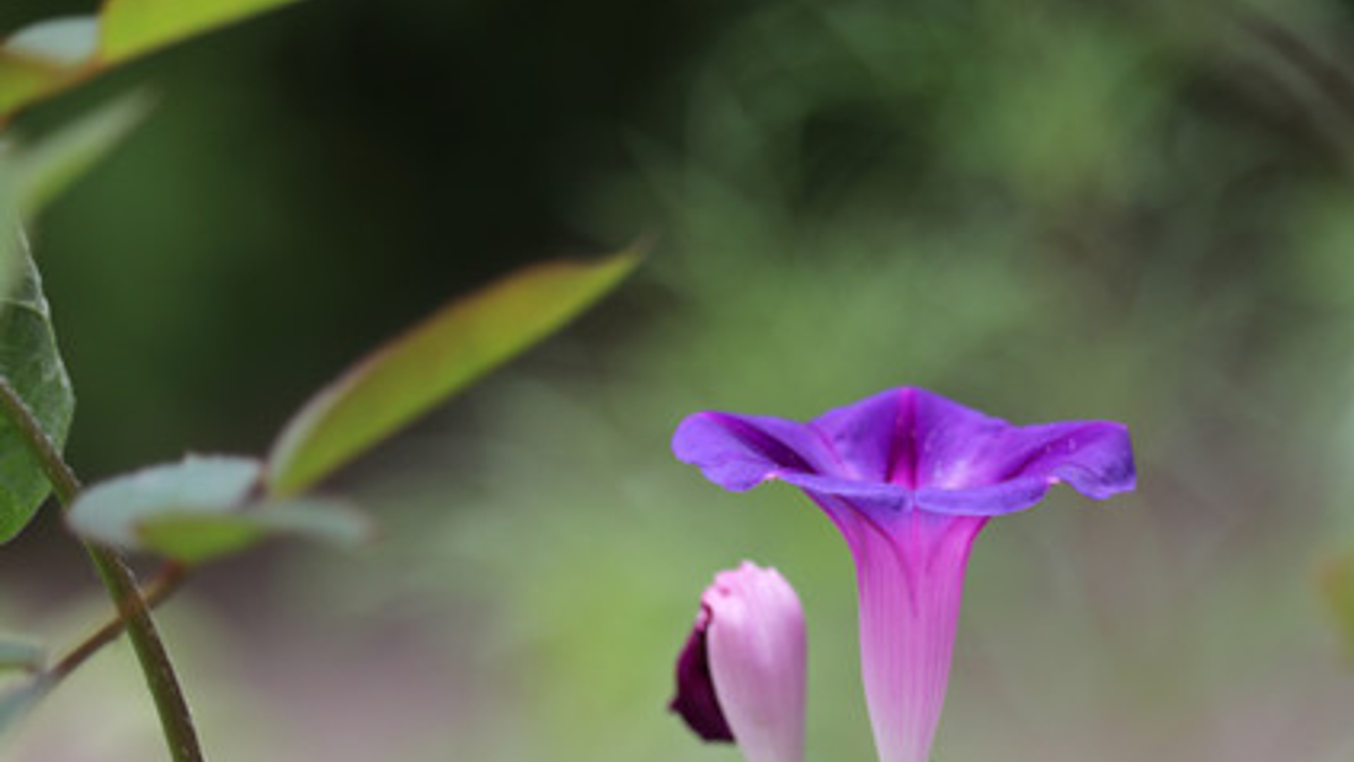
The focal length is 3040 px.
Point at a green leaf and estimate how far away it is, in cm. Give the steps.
Position in the image: (433, 366)
Opposite edges: (267, 472), (635, 251)
Apparent span = sqrt((635 - 267)^2 + (472 - 251)^2) = 429 px
Physical span ≈ 4.8 cm
Distance = focal length * physical span / apparent span = 3040 * 4.8 / 429 = 34.0 cm
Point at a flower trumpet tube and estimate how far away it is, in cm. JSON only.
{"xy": [907, 523], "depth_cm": 36.3}
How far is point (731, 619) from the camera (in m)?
0.368
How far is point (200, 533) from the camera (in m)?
0.298
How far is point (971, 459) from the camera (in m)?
0.371
